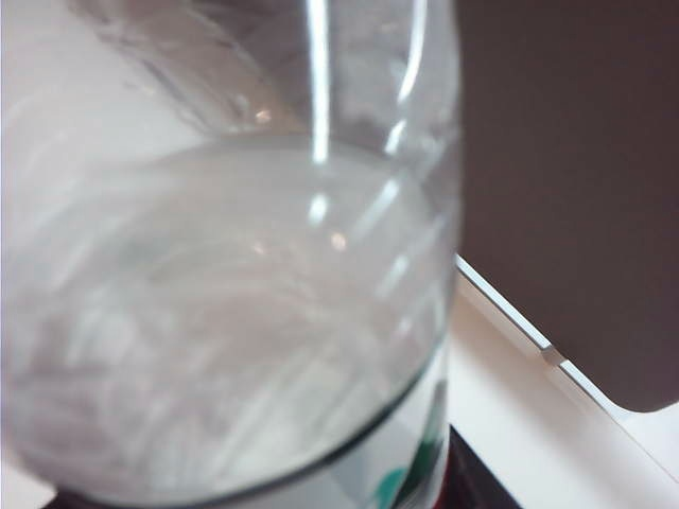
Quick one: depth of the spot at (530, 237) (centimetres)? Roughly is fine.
It's 50 centimetres away.
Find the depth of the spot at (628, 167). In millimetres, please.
It's 416 millimetres away.
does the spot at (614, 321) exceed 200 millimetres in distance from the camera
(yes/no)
Yes
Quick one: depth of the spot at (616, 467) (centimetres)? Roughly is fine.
Somewhere near 51 centimetres.
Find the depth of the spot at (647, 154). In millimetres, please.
403 millimetres from the camera.
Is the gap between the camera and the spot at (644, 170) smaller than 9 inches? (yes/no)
No
